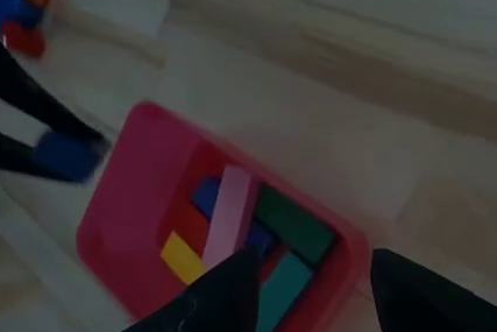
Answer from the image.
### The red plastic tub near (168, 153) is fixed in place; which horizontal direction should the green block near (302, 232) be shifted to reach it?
left

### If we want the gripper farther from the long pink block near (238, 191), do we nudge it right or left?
right

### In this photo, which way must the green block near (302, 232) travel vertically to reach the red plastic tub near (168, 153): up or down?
up

